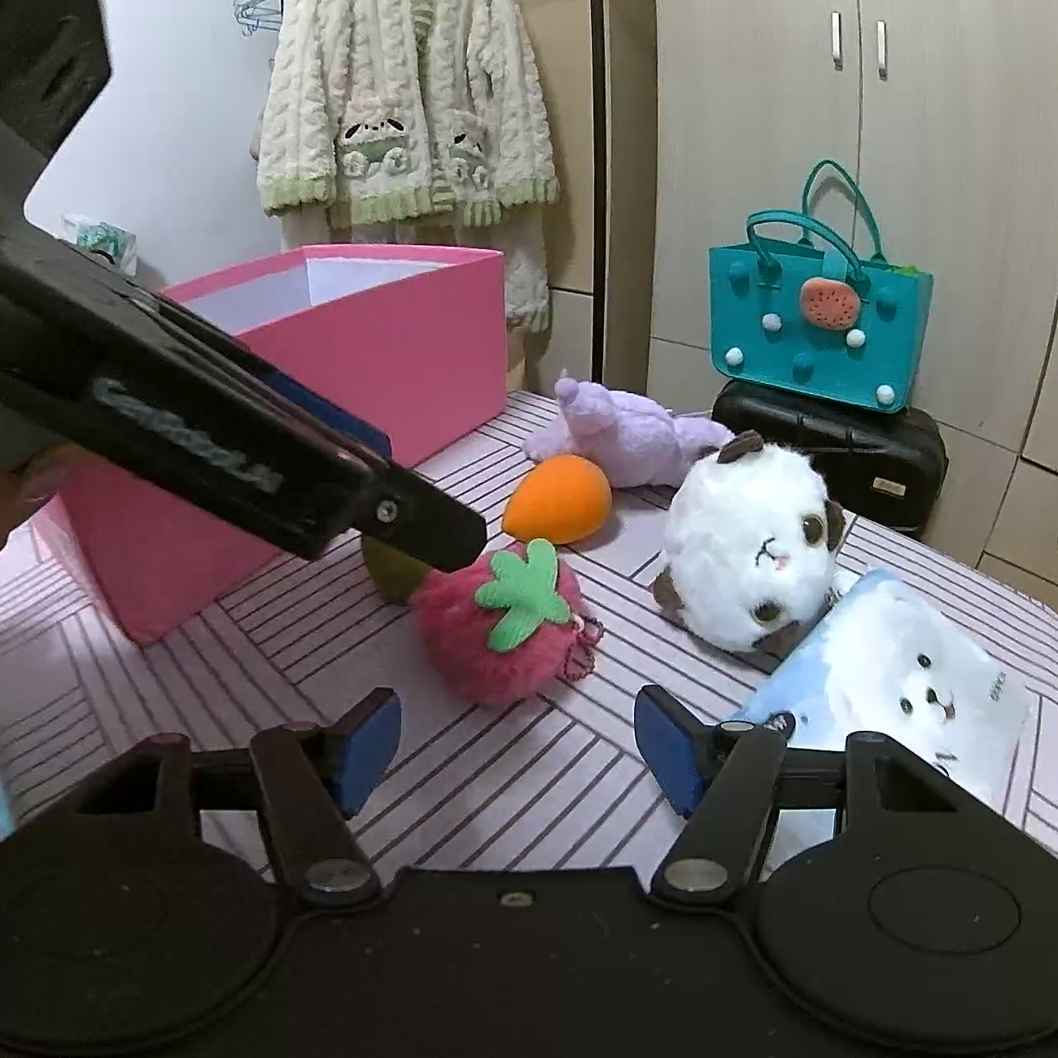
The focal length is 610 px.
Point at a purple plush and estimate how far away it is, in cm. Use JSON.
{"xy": [627, 436], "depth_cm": 26.5}
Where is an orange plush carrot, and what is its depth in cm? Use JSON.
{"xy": [561, 497], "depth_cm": 26.0}
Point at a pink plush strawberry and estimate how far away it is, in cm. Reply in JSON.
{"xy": [504, 623], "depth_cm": 19.0}
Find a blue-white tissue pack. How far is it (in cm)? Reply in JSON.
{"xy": [899, 672], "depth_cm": 17.6}
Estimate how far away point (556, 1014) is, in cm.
3.8
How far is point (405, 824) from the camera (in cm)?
16.9
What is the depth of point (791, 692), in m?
0.166
